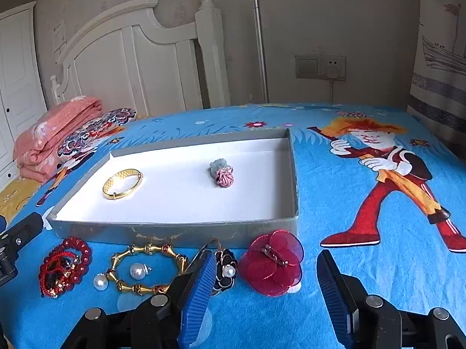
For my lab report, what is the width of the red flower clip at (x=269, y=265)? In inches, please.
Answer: About 1.7 in.
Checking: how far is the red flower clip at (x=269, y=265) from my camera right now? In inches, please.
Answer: About 5.8 in.
